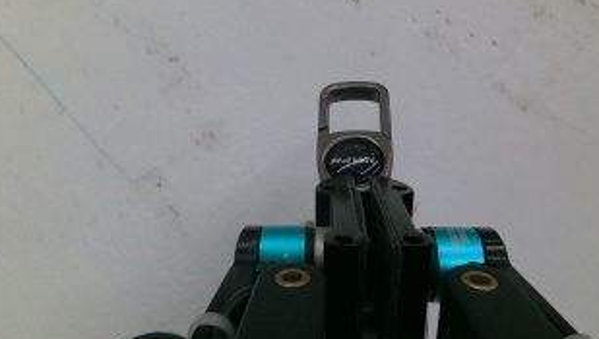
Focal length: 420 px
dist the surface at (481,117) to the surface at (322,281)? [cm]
18.7 centimetres

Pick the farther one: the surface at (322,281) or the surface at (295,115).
the surface at (295,115)

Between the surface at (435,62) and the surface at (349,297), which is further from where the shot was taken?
the surface at (435,62)

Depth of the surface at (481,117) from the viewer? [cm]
22.5 centimetres

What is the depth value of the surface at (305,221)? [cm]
19.9 centimetres

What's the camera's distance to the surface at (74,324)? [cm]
17.9 centimetres

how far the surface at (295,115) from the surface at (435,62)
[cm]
8.8 centimetres

